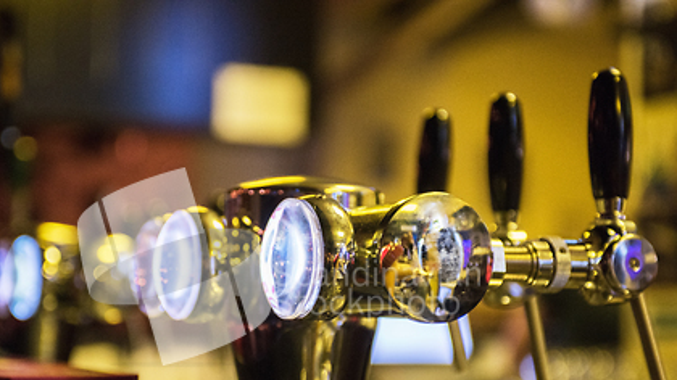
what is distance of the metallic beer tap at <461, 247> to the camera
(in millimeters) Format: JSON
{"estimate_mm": 831}

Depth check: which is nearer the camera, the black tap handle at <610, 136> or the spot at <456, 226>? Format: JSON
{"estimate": "spot at <456, 226>"}

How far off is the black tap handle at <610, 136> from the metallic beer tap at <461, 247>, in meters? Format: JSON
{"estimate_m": 0.240}

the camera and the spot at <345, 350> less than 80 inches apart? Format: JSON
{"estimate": true}

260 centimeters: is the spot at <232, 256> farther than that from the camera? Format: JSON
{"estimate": false}

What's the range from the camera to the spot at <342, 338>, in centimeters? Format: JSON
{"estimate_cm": 103.8}

